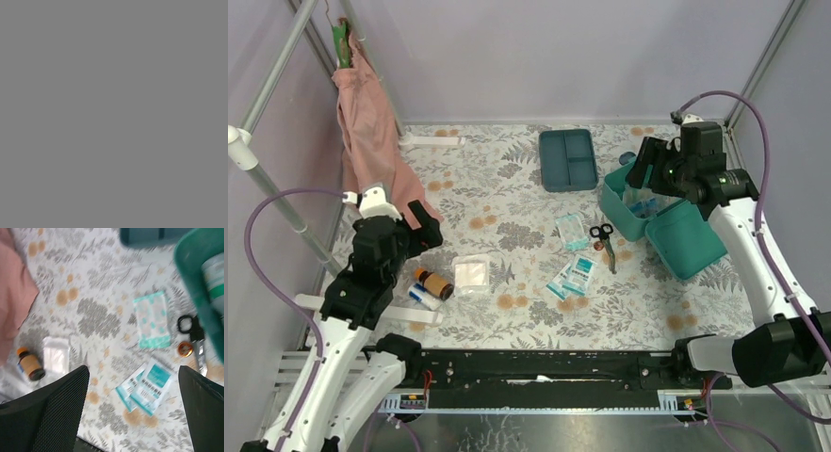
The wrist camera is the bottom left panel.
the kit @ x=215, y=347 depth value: 19.4 cm.
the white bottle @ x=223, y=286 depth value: 25.5 cm.
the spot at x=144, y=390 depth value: 38.3 cm.
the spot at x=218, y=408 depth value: 7.4 cm.
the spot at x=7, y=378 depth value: 65.9 cm.
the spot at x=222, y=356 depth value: 19.4 cm.
